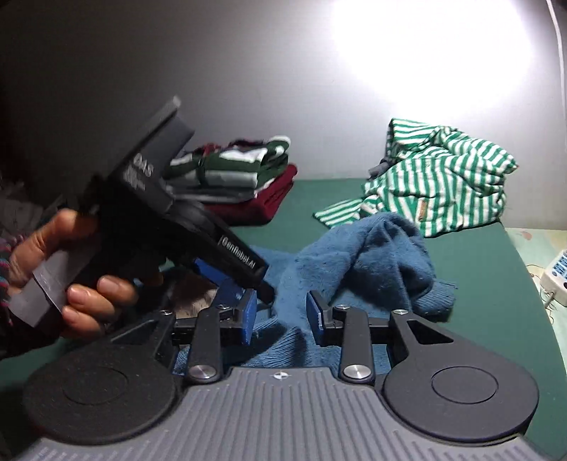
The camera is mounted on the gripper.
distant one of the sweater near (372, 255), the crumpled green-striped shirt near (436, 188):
The crumpled green-striped shirt
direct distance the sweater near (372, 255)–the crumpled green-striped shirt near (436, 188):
235 mm
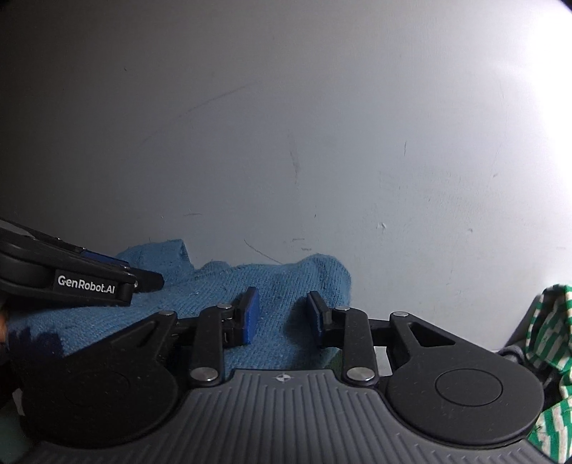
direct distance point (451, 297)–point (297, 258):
187 mm
